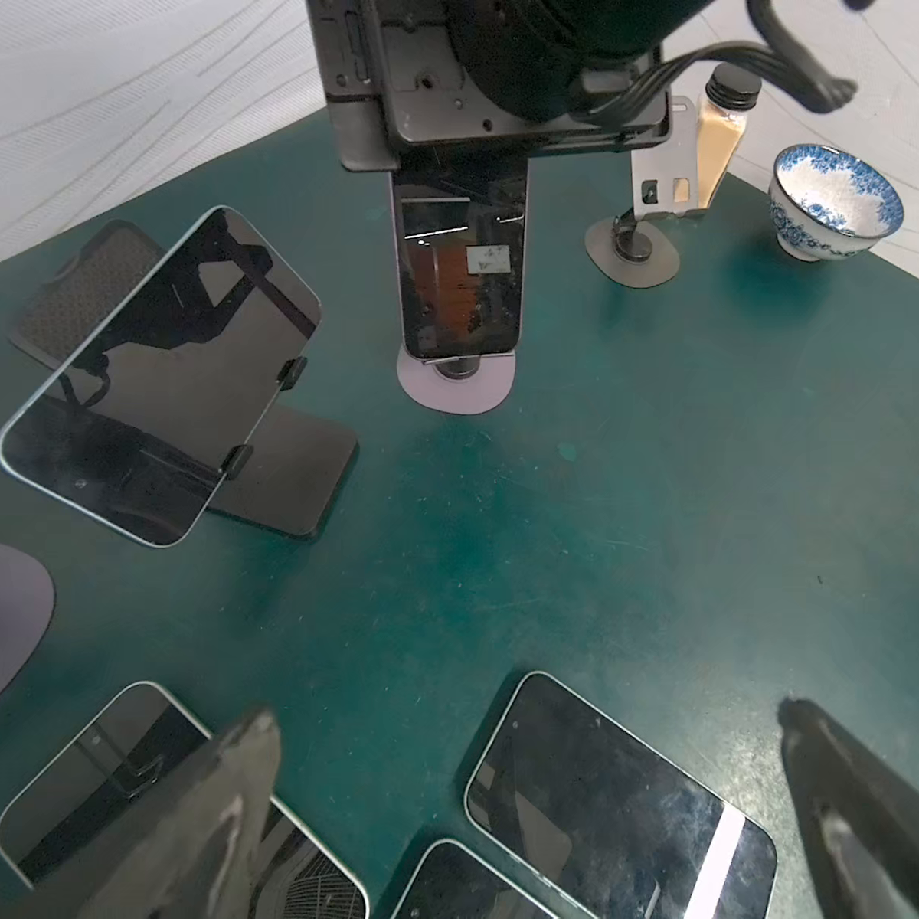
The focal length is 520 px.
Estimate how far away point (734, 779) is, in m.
0.268
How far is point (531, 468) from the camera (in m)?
0.339
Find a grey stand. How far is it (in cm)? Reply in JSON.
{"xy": [626, 243], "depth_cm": 45.3}
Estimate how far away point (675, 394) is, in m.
0.387
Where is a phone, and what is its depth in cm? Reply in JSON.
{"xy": [626, 834], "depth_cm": 24.3}
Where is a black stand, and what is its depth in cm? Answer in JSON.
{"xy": [279, 489], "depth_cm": 29.9}
